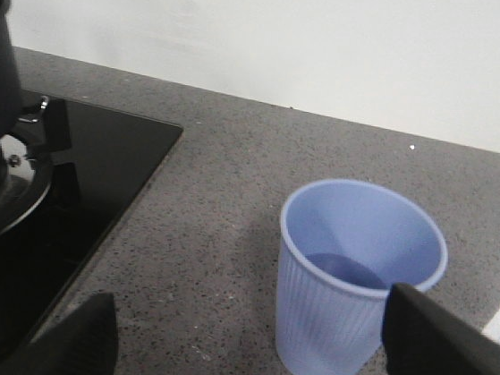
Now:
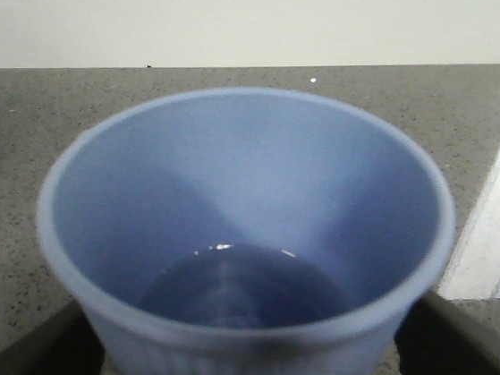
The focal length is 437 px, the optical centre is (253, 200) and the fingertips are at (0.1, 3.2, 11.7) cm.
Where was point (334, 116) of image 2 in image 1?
[403, 207]
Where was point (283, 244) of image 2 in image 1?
[362, 260]
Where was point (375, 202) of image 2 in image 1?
[416, 255]
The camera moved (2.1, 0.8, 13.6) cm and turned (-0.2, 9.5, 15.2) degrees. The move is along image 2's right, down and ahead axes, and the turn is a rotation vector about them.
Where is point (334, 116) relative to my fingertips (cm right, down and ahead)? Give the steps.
In image 1: (403, 207)
Lens distortion: small
Without the rotation = (403, 207) rotated by (0.2, -9.5, -15.2) degrees = (323, 177)
Disparity in y = 177 - 116 = 61 px
Pixels from centre = 177 - 200 = -23 px
Depth = (focal length * move down - pixels from centre * move ahead) / disparity = (437 * 0.8 - (-23) * 13.6) / 61 = (349.6 - (-312.8)) / 61 = 662.4 / 61 = 10.9 cm
Right of the camera = (x - centre x) * depth / focal length = (334 - 253) * 10.9 / 437 = 2.0 cm
Down from the camera = (y - centre y) * depth / focal length = (116 - 200) * 10.9 / 437 = -2.1 cm
From the fingertips = (right, down, depth) - fingertips = (2.0, -2.1, 10.9) - (0.1, 3.2, 11.7) = (1.9, -5.3, -0.8) cm
Between the fingers? no
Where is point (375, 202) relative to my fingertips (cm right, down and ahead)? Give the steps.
In image 1: (416, 255)
Lens distortion: small
Without the rotation = (416, 255) rotated by (0.2, -9.5, -15.2) degrees = (346, 218)
Disparity in x = 346 - 375 = -29 px
Pixels from centre = 346 - 253 = 93 px
Depth = (focal length * move right - pixels from centre * move ahead) / disparity = (437 * 2.1 - 93 * 13.6) / (-29) = (917.7 - 1264.8) / (-29) = -347.1 / (-29) = 12.0 cm
Right of the camera = (x - centre x) * depth / focal length = (375 - 253) * 12.0 / 437 = 3.4 cm
Down from the camera = (y - centre y) * depth / focal length = (202 - 200) * 12.0 / 437 = 0.1 cm
From the fingertips = (right, down, depth) - fingertips = (3.4, 0.1, 12.0) - (0.1, 3.2, 11.7) = (3.3, -3.1, 0.3) cm
Between the fingers? no
